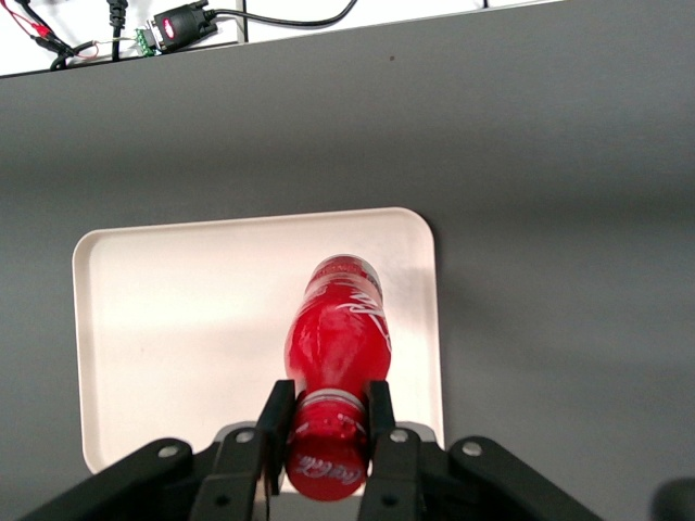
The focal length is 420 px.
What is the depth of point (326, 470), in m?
0.117
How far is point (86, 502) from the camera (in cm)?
8.5
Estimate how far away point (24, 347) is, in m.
0.451
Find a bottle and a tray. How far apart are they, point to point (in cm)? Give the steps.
Bottle: pixel (339, 344), depth ~ 15.8 cm
Tray: pixel (187, 306), depth ~ 42.4 cm
Offset in the image plane ~ 16.3 cm
Depth offset = 42.4 - 15.8 = 26.6 cm
Straight-line distance = sqrt(offset in the image plane**2 + depth offset**2) = sqrt(16.3**2 + 26.6**2) = 31.2 cm
